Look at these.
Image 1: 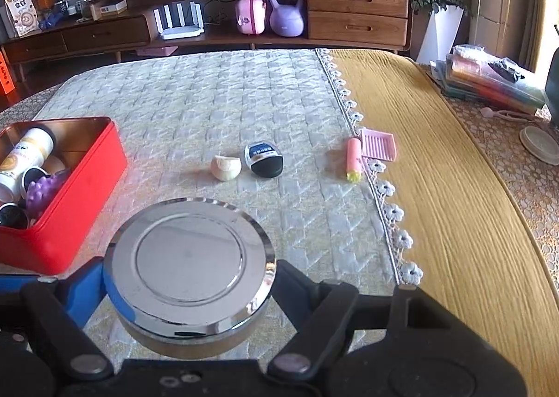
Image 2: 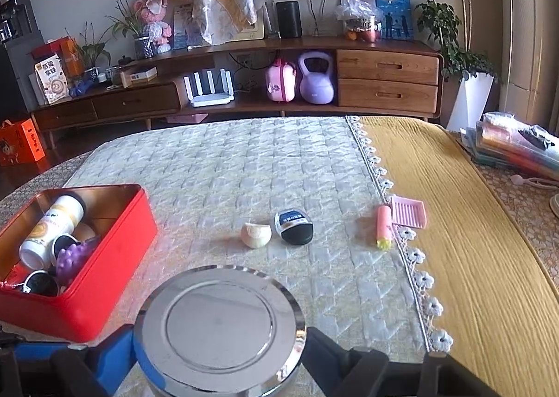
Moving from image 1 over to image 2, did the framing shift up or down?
up
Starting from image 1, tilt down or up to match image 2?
up
